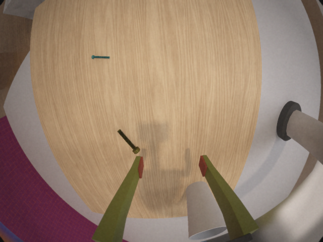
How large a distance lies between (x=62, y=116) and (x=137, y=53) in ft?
0.532

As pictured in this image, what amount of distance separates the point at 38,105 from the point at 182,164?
29.9 cm

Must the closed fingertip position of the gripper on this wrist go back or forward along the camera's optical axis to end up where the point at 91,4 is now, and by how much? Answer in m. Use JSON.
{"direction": "back", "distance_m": 0.023}

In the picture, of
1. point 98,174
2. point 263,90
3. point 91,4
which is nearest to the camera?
point 91,4

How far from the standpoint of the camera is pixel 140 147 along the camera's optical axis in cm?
18.7

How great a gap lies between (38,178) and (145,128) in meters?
0.543

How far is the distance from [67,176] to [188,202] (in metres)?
0.283

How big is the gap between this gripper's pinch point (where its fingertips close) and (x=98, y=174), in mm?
174

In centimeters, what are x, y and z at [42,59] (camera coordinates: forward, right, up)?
(12.6, -21.1, 10.9)

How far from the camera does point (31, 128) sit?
0.173 meters

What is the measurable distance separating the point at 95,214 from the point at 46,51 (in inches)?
18.22

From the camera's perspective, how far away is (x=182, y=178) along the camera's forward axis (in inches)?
8.41

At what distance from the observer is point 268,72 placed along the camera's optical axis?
0.143m

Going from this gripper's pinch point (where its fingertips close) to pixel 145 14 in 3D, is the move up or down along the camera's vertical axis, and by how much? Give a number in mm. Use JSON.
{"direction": "up", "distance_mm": 181}

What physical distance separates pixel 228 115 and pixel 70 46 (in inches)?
10.38

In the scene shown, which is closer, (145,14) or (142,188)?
(145,14)

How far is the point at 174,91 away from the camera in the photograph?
15.7 cm

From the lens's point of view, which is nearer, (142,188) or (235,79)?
(235,79)

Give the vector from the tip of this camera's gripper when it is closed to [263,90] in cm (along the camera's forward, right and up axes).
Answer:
(3.0, 16.1, 9.4)

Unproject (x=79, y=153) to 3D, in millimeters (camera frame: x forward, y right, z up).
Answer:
(192, -155, -62)

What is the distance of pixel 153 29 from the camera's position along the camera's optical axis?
12.6cm

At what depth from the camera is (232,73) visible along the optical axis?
0.147 metres

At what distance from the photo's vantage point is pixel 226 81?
0.151 m

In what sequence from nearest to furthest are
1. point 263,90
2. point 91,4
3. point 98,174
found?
1. point 91,4
2. point 263,90
3. point 98,174

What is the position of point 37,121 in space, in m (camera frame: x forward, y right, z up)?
(0.168, -0.264, -0.002)

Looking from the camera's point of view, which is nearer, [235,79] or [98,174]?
[235,79]

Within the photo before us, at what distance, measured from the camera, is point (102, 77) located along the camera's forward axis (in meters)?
0.147
